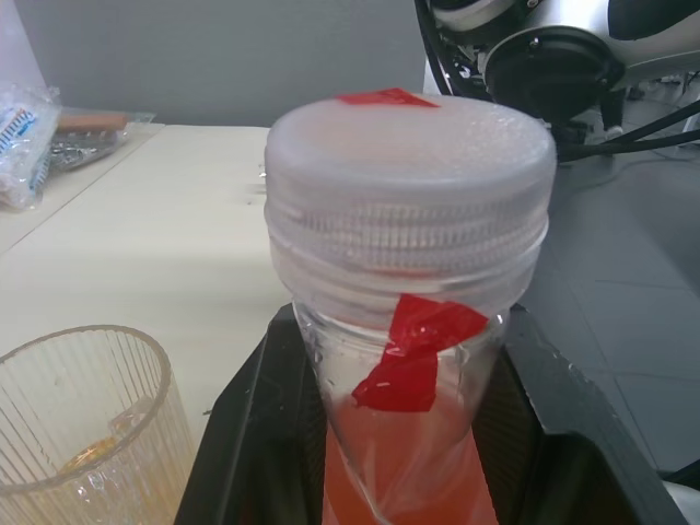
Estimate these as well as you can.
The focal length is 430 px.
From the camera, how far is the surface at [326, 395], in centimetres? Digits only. 6.8
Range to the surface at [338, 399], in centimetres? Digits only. 6.6
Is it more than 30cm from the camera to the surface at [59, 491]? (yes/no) No
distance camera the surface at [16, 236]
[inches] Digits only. 15.2
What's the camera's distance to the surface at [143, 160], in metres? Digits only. 0.536
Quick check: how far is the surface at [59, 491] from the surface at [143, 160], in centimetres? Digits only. 48.9
